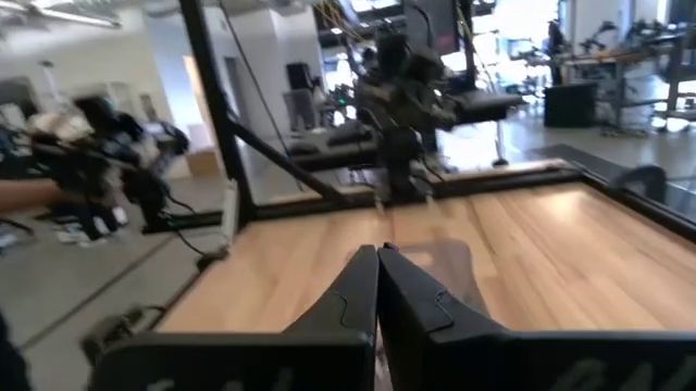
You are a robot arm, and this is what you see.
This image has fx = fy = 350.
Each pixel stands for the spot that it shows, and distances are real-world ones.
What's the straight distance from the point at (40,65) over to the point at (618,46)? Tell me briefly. Around 7.1 m.
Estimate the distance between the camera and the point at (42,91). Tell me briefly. Close to 4.3 m.
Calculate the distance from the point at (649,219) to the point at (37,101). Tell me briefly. approx 5.8 m
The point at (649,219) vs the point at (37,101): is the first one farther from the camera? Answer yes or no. No
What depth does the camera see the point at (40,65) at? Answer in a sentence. It's about 4.2 m away.
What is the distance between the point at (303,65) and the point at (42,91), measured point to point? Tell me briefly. Straight line: 3.3 m.
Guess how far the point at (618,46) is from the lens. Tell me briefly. About 4.4 m from the camera.
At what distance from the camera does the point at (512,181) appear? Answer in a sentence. The camera is 0.7 m from the point at (512,181).
